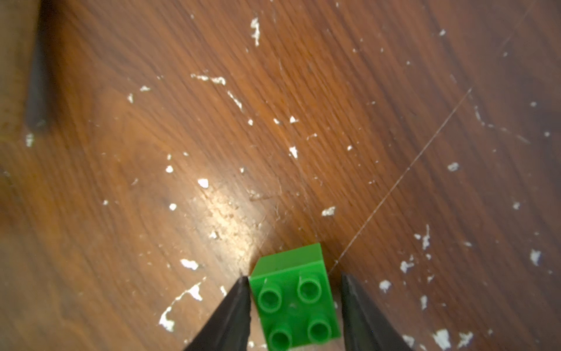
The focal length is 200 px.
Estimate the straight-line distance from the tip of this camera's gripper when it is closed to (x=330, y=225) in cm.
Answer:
3.4

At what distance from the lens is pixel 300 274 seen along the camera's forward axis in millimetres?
80

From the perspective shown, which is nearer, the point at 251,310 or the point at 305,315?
the point at 305,315

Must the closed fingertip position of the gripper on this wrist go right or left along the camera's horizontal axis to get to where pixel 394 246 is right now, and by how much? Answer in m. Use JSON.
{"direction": "right", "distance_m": 0.050}

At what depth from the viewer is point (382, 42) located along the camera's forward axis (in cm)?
9.2

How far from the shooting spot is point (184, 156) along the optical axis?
0.325 ft

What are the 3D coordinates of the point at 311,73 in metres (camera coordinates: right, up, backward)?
(0.011, 0.046, -0.094)

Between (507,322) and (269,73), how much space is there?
0.527 feet

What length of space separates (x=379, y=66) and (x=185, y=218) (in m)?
0.117

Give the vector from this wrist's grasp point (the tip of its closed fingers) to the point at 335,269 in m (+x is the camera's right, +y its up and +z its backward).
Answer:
(0.022, 0.008, -0.002)

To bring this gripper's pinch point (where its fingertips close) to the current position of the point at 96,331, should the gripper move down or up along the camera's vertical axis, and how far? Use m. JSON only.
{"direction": "down", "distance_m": 0.027}

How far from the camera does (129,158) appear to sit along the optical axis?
10.1cm

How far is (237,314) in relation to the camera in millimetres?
81

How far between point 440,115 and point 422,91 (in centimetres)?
1.3

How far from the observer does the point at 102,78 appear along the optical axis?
0.100 m

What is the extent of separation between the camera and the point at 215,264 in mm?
101

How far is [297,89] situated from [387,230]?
7.7 centimetres

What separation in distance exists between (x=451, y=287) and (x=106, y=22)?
20.9 cm

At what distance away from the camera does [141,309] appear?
10.4cm

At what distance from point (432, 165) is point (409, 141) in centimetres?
1.5

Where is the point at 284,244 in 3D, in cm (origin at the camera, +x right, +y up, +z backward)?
(-0.3, -3.1, -9.8)

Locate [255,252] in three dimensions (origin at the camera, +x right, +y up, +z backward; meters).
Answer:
(-0.017, -0.035, -0.099)

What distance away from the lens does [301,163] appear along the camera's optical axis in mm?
96
